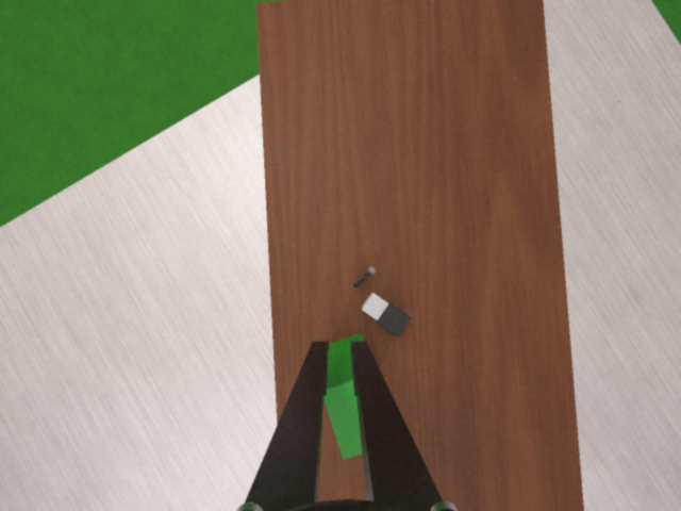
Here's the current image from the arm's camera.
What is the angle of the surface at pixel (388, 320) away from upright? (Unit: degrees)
89 degrees
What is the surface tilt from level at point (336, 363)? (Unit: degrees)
90 degrees
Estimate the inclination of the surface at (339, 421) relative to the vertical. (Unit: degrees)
90 degrees
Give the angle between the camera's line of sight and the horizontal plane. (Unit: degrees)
88 degrees
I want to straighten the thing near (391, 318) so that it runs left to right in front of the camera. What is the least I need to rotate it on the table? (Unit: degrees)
35 degrees
